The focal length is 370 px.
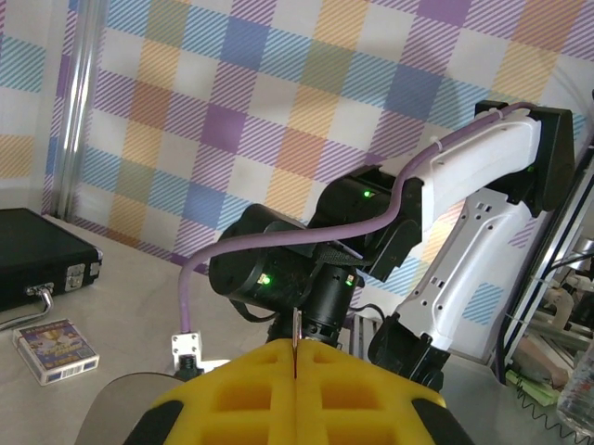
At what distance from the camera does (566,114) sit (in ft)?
1.181

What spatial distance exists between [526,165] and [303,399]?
41.3 cm

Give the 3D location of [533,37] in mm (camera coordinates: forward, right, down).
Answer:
(644, 431, -333)

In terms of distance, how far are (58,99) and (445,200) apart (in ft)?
2.726

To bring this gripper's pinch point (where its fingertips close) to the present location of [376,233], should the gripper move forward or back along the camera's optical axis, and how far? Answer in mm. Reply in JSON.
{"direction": "forward", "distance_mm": 183}

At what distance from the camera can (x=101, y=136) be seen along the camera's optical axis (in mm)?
837

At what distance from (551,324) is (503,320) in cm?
52.3

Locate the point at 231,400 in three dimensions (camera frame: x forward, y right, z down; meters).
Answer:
(0.072, -0.012, 0.035)

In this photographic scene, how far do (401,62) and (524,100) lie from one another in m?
0.237

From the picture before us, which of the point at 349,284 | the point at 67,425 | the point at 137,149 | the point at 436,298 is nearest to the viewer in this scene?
the point at 349,284

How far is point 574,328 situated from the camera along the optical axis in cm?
111.6

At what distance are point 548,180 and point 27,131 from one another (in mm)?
896

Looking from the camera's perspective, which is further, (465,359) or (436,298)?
(465,359)

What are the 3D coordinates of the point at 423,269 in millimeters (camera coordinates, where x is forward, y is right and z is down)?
(751, 272, 94)

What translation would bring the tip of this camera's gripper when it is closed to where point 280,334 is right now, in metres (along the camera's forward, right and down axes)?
(0.187, -0.009, 0.050)

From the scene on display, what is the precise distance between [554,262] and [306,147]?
52.3cm

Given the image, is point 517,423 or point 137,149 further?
point 137,149

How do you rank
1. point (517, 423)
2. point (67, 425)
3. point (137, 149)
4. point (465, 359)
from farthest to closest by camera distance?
1. point (137, 149)
2. point (465, 359)
3. point (517, 423)
4. point (67, 425)

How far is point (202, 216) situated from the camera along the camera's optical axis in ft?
2.723

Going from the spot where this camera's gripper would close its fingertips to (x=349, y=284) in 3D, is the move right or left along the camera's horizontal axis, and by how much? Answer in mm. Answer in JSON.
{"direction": "right", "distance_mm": 45}

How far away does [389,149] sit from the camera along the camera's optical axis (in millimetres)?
728

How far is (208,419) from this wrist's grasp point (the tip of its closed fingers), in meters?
0.036

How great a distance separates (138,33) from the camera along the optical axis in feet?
2.542

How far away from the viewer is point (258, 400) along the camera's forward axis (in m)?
0.072

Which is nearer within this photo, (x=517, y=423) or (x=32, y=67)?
(x=517, y=423)

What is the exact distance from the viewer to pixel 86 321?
50.9 centimetres

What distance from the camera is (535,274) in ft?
2.250
